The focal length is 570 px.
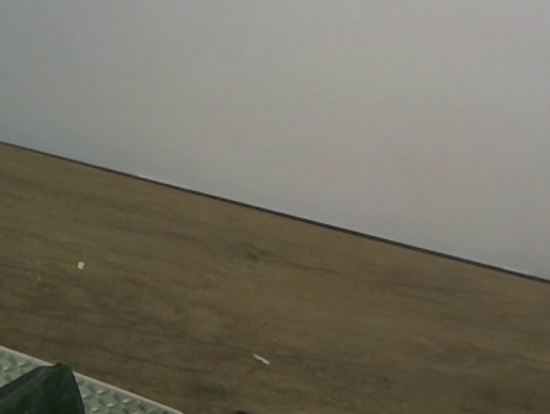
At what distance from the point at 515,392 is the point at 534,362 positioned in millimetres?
77

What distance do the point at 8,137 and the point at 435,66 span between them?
49.6 cm

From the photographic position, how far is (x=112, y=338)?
0.477 metres

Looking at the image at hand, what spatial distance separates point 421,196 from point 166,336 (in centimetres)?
40.4

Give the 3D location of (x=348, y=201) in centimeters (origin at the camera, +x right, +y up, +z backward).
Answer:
(9.8, 0.7, -75.0)

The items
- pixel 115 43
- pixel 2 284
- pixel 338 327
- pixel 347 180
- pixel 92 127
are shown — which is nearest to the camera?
pixel 2 284

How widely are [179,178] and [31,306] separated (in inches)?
10.76

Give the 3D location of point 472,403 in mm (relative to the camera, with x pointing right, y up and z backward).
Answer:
(196, -194, -552)

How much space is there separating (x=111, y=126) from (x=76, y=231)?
0.507ft

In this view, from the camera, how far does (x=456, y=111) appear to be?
688mm

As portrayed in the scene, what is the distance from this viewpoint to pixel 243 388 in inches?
18.83

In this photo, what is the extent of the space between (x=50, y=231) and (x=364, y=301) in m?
0.326

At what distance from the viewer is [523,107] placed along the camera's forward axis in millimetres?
691

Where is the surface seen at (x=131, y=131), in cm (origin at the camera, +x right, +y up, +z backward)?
(-16.3, 8.7, -67.8)

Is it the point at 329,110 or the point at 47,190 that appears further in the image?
the point at 329,110

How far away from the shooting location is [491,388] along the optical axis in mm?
577

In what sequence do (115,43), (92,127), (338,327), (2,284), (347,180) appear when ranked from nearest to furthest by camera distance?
1. (2,284)
2. (338,327)
3. (115,43)
4. (92,127)
5. (347,180)

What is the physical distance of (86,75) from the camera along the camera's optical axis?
0.638m

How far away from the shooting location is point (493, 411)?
550 millimetres

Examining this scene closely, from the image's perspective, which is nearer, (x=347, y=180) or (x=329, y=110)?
(x=329, y=110)

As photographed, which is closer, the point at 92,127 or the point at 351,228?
the point at 92,127

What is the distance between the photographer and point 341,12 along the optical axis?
24.17 inches

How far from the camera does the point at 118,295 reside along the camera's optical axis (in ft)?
1.702
